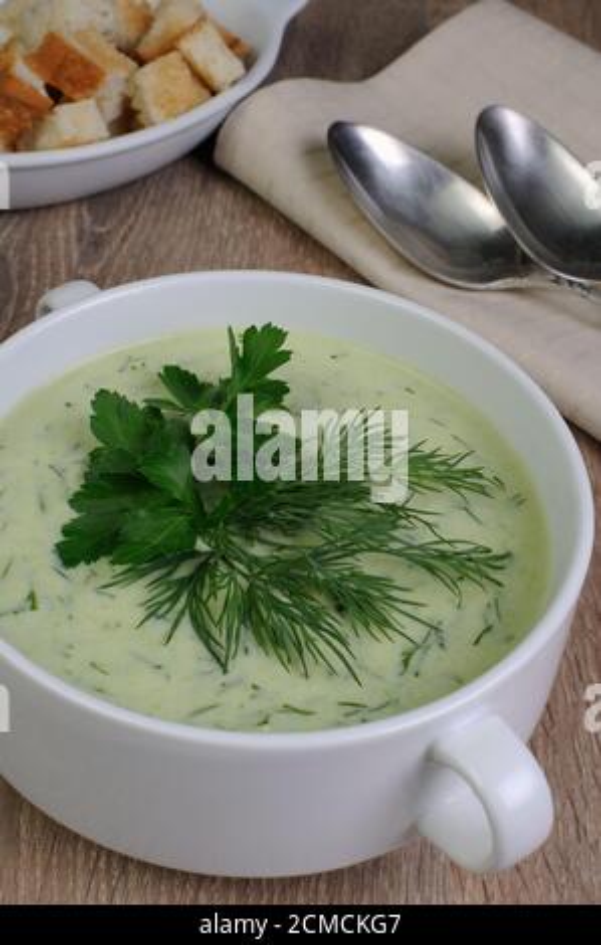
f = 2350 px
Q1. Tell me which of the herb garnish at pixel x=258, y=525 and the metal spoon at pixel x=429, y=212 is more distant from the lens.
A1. metal spoon

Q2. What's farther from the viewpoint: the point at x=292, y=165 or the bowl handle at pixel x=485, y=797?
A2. point at x=292, y=165

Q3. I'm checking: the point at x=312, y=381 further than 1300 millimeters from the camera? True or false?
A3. false

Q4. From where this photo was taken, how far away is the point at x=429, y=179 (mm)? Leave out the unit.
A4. 605

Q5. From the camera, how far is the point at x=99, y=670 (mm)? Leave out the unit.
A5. 443

